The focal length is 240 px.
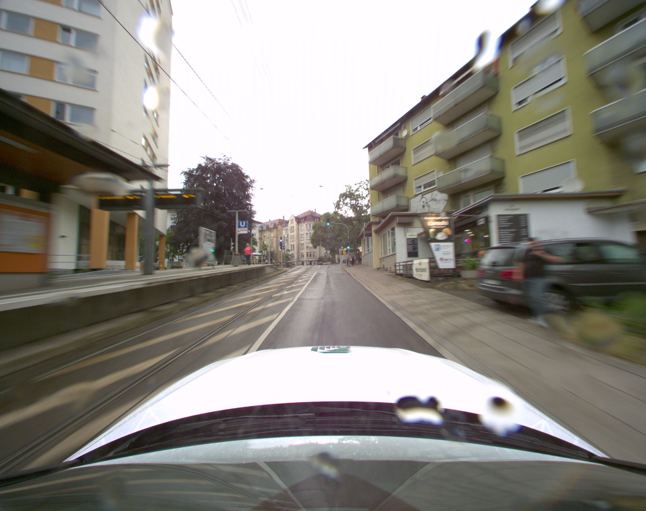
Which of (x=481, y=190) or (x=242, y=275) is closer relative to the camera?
(x=242, y=275)

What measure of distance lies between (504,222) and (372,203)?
55.3ft

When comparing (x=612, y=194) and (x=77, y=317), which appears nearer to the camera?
(x=77, y=317)

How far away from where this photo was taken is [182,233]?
35.9 metres

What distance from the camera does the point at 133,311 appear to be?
5.95 meters

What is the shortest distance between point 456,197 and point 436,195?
185 cm

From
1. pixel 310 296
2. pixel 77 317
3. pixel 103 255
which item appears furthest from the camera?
pixel 103 255

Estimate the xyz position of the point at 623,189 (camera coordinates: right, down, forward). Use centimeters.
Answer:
(1318, -284, 1075)

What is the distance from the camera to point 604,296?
511 cm

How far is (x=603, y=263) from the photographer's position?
5.15m

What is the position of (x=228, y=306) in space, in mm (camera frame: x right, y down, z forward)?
(-2897, 1505, 7079)

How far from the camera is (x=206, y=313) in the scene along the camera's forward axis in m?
6.22

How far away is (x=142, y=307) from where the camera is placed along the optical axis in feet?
21.3

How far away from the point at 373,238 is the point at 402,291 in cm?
1670

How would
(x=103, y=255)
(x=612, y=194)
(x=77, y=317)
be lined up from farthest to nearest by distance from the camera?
(x=103, y=255), (x=612, y=194), (x=77, y=317)

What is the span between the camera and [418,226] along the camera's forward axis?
18.3 meters

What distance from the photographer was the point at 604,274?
5.10m

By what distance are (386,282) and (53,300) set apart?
11.3 m

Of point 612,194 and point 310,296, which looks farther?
point 612,194

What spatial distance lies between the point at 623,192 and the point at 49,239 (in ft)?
67.1

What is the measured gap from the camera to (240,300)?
26.5ft

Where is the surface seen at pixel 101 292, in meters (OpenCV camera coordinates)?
(-5.16, 0.86, 5.52)

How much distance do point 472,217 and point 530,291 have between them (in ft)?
30.8
